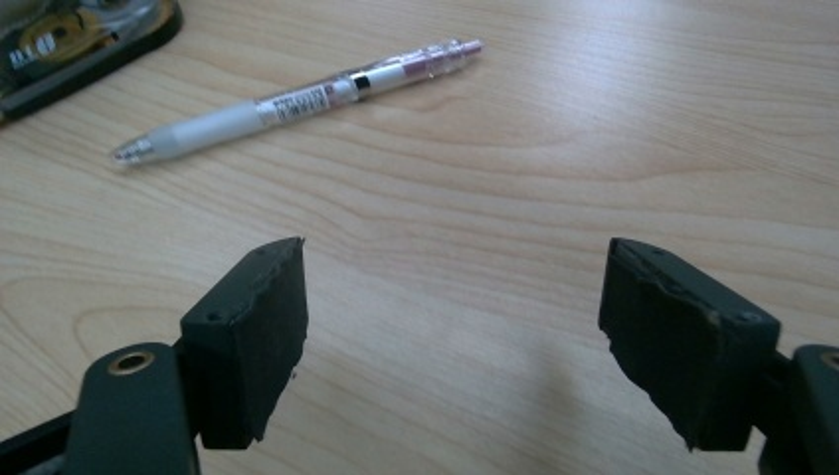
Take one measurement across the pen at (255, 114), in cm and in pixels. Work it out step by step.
Physical size: about 14.9 cm
Endpoints: (113, 159), (482, 45)
Size in pixels = sqrt((482 - 113)^2 + (159 - 45)^2) = 386 px
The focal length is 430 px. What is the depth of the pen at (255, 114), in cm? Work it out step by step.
Depth = focal length * physical size / size in pixels = 430 * 14.9 / 386 = 16.6 cm
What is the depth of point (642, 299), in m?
0.081
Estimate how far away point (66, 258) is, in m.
0.138
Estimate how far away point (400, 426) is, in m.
0.112
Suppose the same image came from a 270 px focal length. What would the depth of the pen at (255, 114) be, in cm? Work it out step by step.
Depth = focal length * physical size / size in pixels = 270 * 14.9 / 386 = 10.4 cm
